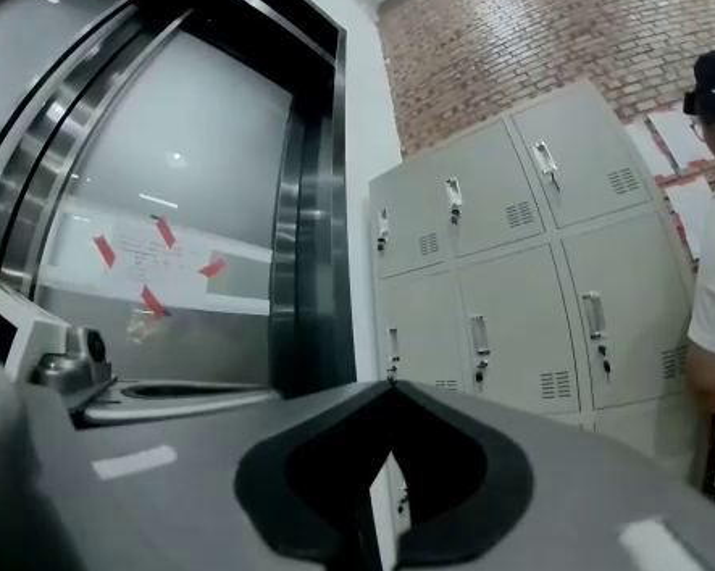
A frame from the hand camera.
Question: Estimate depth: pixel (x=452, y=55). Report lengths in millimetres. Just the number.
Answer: 1160

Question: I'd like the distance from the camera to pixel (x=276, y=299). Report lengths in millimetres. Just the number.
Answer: 834

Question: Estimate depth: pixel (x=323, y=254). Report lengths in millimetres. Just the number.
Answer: 809

